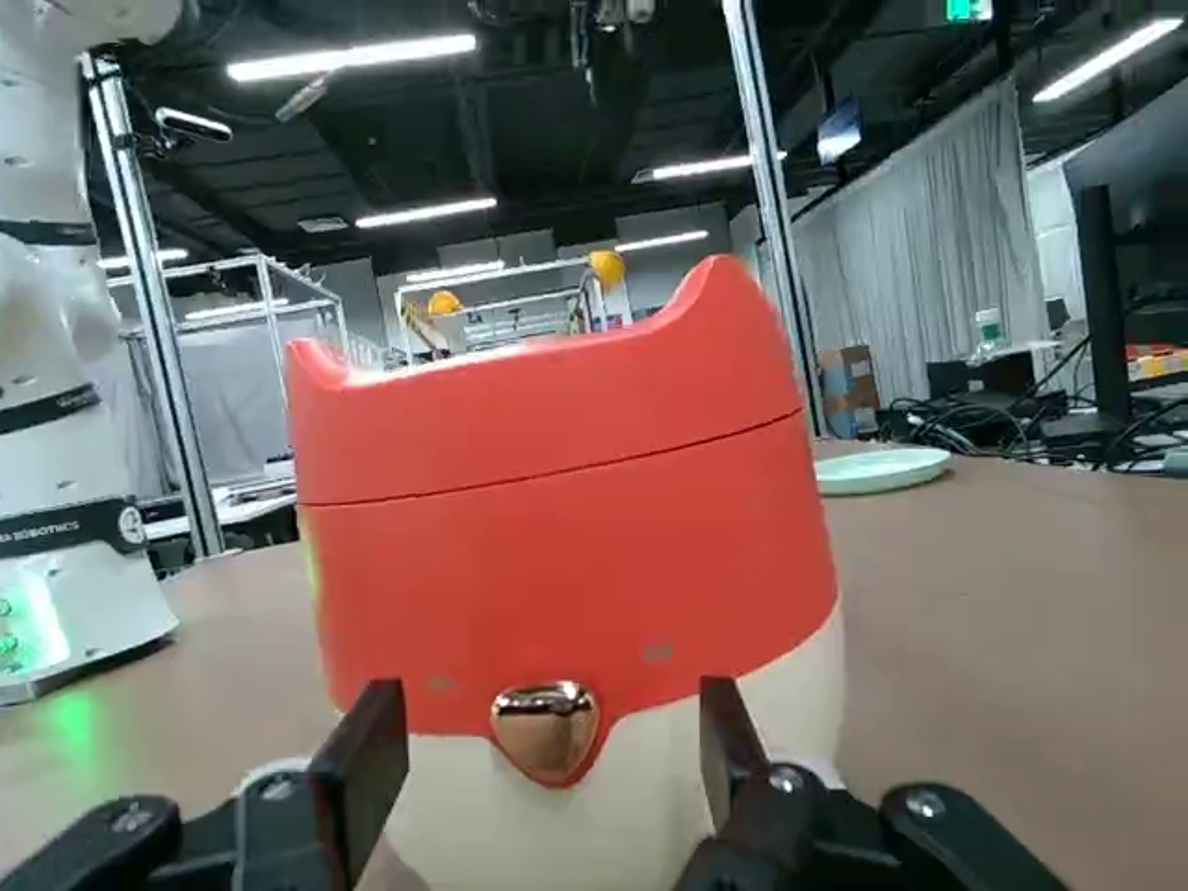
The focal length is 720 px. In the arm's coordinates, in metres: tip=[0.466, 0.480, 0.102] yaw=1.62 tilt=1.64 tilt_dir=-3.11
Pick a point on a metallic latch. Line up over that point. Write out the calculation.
Metallic latch: at (546, 728)
Spot straight below the gripper: below the picture
Gap right in the picture ≈ -0.005 m
Gap up in the picture ≈ 0.013 m
Picture right, in the arm's axes = (cos(yaw), sin(yaw)) = (cos(1.62), sin(1.62)) = (-0.049, 0.999)
Picture up, in the arm's axes = (-sin(yaw), cos(yaw)) = (-0.999, -0.049)
Move = gap right * picture right + gap up * picture up = -0.005 * (-0.049, 0.999) + 0.013 * (-0.999, -0.049) = (-0.013, -0.006) m
Target = tip + move = (0.466, 0.480) + (-0.013, -0.006) = (0.453, 0.474) m
Length of the move = sqrt((-0.013)^2 + (-0.006)^2) = 0.014 m
Lined up to begin with (within 0.02 m)? 0.014 < 0.02, so yes
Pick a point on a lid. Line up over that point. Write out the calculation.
Lid: at (555, 420)
Spot straight below the gripper: below the picture
Gap right in the picture ≈ 0.010 m
Gap up in the picture ≈ 0.018 m
Picture right, in the arm's axes = (cos(yaw), sin(yaw)) = (cos(1.62), sin(1.62)) = (-0.049, 0.999)
Picture up, in the arm's axes = (-sin(yaw), cos(yaw)) = (-0.999, -0.049)
Move = gap right * picture right + gap up * picture up = 0.010 * (-0.049, 0.999) + 0.018 * (-0.999, -0.049) = (-0.018, 0.009) m
Target = tip + move = (0.466, 0.480) + (-0.018, 0.009) = (0.448, 0.489) m
Length of the move = sqrt((-0.018)^2 + 0.009^2) = 0.02012 m
Lined up to begin with (within 0.02 m)? 0.02012 >= 0.02, so no
